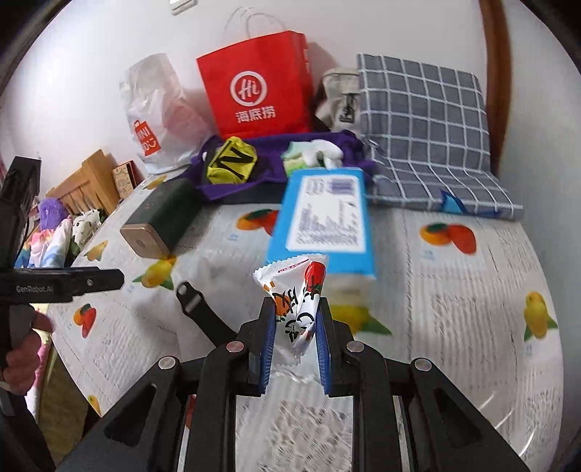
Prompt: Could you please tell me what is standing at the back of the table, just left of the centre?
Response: It is a red bag with a round white logo.

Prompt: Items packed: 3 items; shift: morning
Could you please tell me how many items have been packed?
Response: 3 items have been packed.

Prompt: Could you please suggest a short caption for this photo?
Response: Gripper over a cluttered table

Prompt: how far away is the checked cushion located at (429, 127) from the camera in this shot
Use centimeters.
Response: 30.6 centimetres

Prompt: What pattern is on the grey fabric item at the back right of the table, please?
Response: White checked lines

